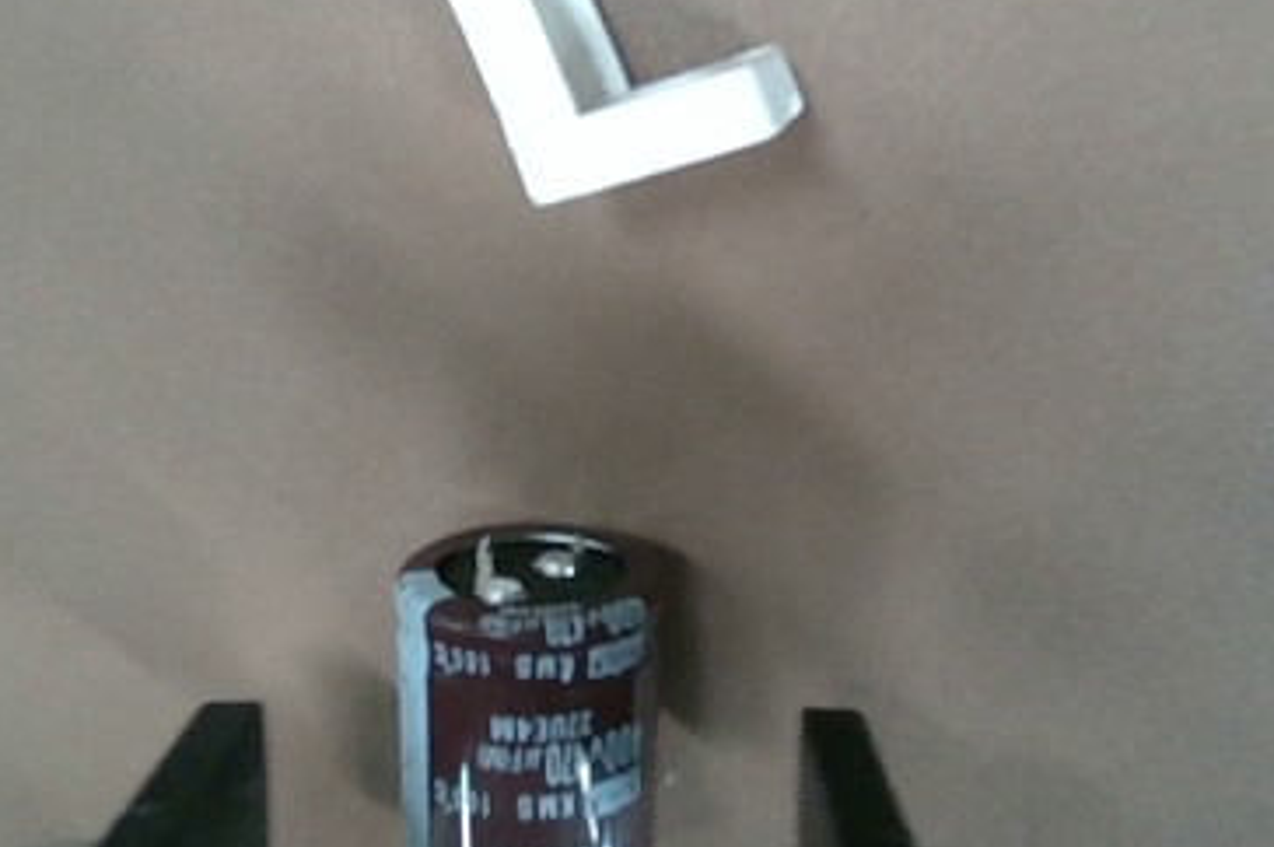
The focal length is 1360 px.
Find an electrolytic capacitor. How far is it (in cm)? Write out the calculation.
Location: (526, 621)
Edges: (405, 759), (653, 772)
Size in the image = √((653 - 405)² + (772 - 759)²) = 248 px
True size ≈ 2.7 cm
Distance from the camera = focal length · true size / size in the image = 1360 · 2.7 / 248 = 14.8 cm
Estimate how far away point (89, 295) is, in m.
0.171
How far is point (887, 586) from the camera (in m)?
0.165
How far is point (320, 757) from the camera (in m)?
0.180
